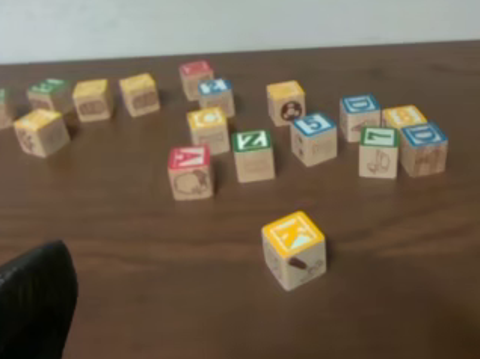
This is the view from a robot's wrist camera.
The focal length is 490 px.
How wide is the yellow block at (293, 233), so I know how far to open the claw? I need it in cm.
2.8
Say how far the yellow block at (293, 233) is from the green-edged block at (249, 141). I need it in cm.
11.1
Say which is more distant from the camera: the yellow block at (293, 233) or the green-edged block at (249, 141).
green-edged block
